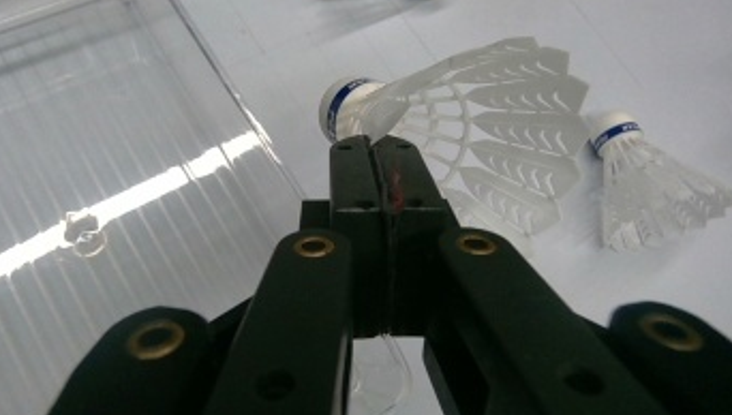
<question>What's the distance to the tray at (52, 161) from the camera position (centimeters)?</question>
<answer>21.9</answer>
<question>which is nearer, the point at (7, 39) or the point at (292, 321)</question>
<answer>point at (292, 321)</answer>
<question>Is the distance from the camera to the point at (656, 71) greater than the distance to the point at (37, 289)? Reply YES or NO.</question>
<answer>YES</answer>
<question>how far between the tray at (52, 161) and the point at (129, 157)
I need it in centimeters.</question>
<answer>3.5</answer>
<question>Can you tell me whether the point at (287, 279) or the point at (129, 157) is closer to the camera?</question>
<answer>point at (287, 279)</answer>
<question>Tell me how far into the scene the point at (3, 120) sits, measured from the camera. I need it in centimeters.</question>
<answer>21.9</answer>
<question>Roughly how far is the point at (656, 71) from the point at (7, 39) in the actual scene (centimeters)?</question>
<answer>39.7</answer>
